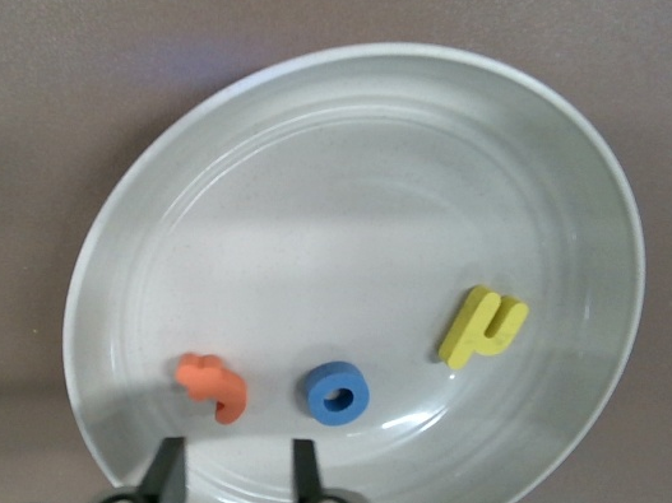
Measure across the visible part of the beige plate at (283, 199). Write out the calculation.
True size: about 19.1 cm
Edges: (64, 357), (642, 242)
Size in pixels = sqrt((642 - 64)^2 + (357 - 242)^2) = 589 px
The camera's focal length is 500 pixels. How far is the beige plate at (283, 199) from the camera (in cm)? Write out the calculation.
Distance = focal length * true size / size in pixels = 500 * 19.1 / 589 = 16.2 cm
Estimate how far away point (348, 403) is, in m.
0.19
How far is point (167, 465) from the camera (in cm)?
13.8
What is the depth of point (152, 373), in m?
0.18
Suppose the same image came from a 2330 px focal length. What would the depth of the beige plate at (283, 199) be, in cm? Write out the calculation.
Distance = focal length * true size / size in pixels = 2330 * 19.1 / 589 = 75.6 cm
